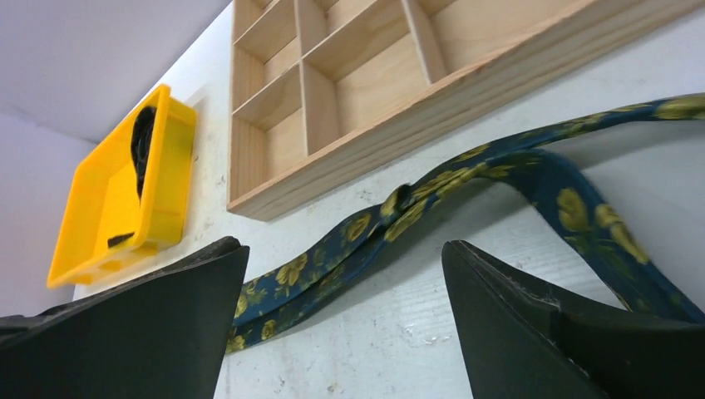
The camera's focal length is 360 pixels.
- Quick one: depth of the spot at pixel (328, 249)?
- ~28.9 cm.
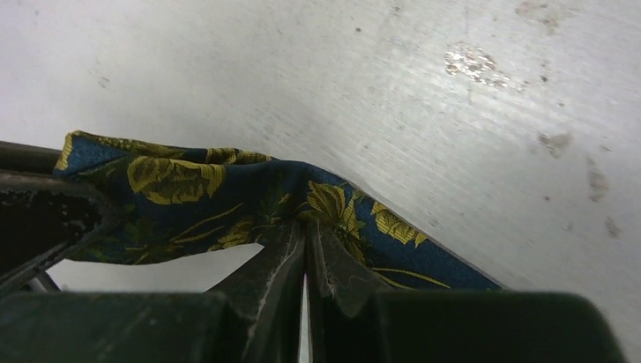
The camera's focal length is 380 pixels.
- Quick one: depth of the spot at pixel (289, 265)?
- ~9.6 cm.
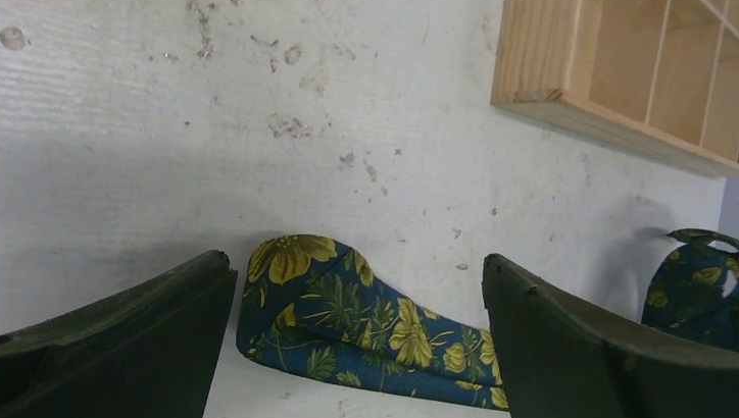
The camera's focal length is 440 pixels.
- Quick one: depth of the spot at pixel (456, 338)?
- ~27.3 cm.
